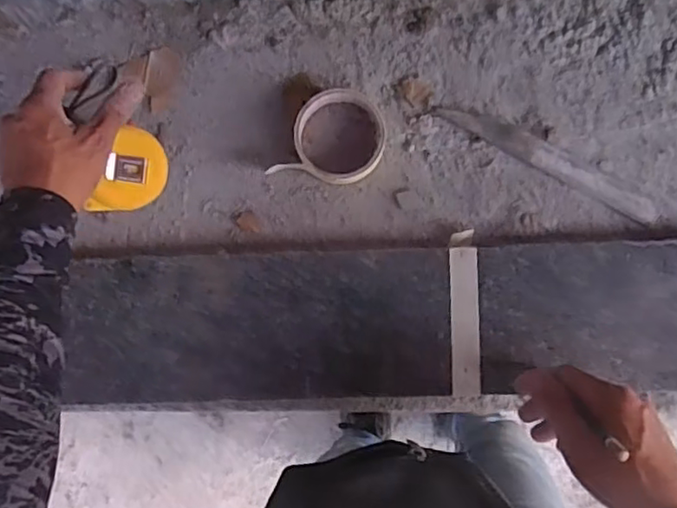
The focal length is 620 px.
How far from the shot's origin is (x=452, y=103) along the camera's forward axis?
600mm

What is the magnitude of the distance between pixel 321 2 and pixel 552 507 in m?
0.583

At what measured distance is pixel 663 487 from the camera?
402mm

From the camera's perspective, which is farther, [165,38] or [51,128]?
[165,38]

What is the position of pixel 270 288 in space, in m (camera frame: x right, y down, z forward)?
(-0.062, 0.031, 0.567)

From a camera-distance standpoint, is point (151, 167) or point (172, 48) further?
point (172, 48)

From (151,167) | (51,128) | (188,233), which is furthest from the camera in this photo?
(188,233)

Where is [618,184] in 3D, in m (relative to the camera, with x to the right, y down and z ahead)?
(0.263, -0.066, 0.592)

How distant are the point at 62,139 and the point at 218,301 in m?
0.191

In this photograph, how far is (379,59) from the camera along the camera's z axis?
60.7 centimetres

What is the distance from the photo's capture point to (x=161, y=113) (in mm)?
605

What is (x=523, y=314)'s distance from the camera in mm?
566

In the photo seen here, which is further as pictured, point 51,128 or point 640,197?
point 640,197

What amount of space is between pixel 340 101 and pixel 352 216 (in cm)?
11.0

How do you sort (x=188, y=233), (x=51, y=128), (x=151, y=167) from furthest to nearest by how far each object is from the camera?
(x=188, y=233)
(x=151, y=167)
(x=51, y=128)

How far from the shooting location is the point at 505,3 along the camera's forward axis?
1.980ft

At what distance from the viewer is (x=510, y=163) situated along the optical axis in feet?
1.956

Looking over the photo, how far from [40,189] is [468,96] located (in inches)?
15.23

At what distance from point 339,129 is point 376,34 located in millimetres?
101

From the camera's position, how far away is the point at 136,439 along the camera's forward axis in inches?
54.67

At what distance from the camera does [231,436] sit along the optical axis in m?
1.421

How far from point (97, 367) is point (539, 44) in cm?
51.4

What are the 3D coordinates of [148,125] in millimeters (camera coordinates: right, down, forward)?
(-183, -124, 602)
